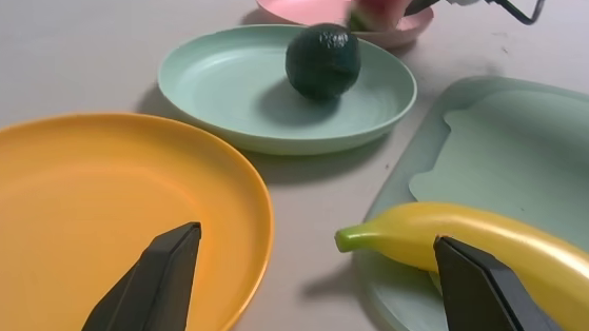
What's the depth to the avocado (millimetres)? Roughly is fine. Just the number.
293
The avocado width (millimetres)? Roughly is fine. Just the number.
54
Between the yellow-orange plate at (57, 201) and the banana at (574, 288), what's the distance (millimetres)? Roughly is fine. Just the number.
254
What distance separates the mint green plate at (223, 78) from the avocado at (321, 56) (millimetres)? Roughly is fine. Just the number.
90
